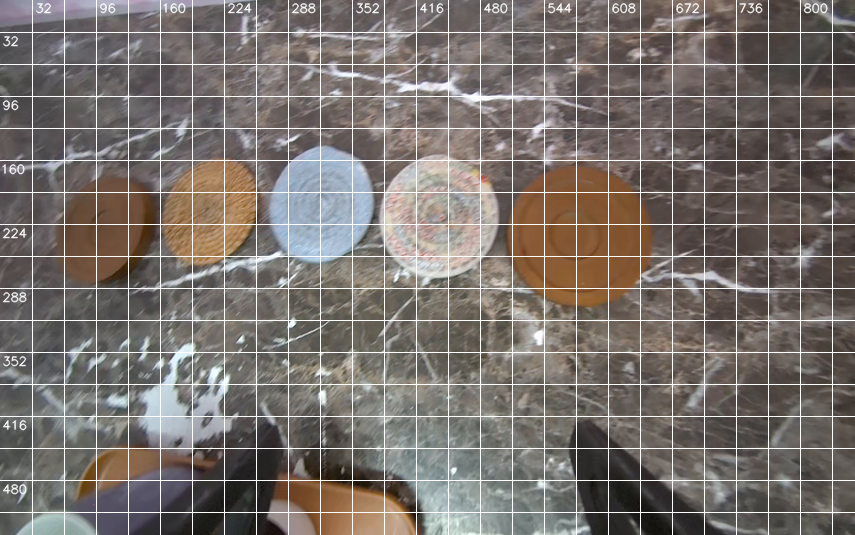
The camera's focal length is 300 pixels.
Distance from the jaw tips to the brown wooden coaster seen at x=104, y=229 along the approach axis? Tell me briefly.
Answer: The brown wooden coaster seen at x=104, y=229: 0.244 m.
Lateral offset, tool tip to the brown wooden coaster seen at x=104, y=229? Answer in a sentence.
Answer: My estimate is 0.337 m to the left.
